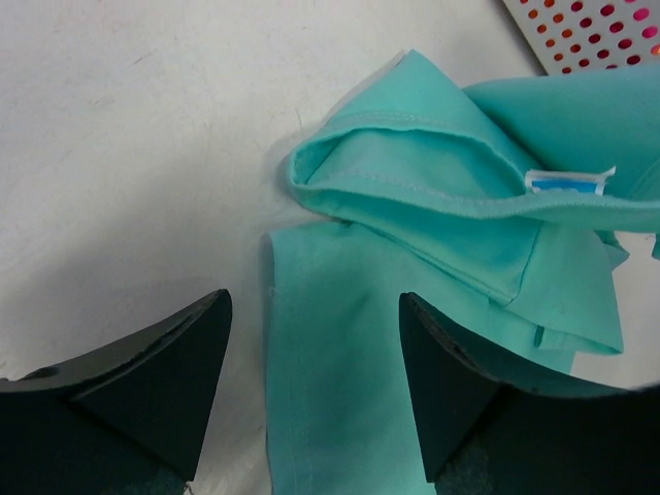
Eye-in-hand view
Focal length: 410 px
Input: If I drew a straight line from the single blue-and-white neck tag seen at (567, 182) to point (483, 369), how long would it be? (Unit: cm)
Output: 14.9 centimeters
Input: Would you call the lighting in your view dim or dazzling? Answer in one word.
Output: Dim
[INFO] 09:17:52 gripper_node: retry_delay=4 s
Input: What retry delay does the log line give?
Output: The log line gives a retry delay of 4 s.
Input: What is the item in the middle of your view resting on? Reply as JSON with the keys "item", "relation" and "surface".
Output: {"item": "teal garment", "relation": "on", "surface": "pale flat surface"}
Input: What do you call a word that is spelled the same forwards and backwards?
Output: A word spelled the same forwards and backwards is called a palindrome.
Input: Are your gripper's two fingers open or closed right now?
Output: They are open, with a clear gap between them.
